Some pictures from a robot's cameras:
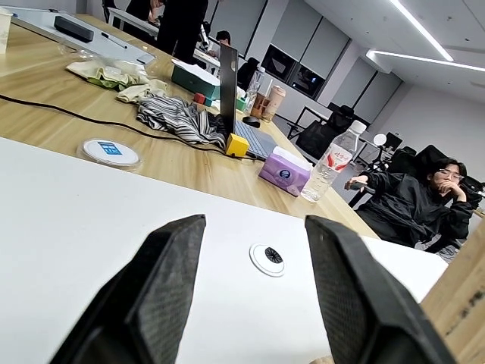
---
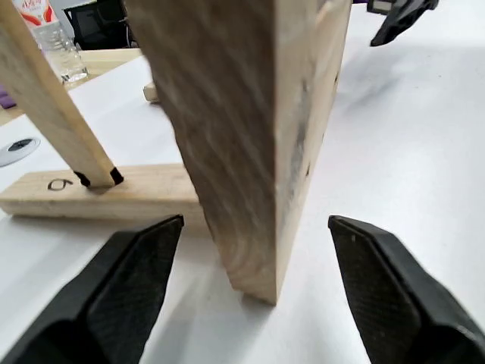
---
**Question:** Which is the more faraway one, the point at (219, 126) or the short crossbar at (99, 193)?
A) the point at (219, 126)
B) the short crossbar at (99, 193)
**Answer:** B

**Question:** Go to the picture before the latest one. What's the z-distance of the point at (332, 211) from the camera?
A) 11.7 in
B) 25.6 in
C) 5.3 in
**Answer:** B

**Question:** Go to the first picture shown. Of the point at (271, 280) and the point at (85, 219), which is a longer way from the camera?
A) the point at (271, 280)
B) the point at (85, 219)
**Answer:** A

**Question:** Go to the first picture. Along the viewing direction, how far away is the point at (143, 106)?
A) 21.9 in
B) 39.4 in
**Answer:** A

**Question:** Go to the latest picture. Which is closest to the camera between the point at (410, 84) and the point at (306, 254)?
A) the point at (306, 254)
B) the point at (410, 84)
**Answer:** A

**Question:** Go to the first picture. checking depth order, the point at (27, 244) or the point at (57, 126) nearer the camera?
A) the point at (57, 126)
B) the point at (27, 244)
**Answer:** B

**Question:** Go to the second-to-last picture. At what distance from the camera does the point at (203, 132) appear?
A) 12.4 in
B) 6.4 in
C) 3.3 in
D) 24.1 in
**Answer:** D

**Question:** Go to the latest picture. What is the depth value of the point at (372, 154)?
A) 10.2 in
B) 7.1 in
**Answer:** B

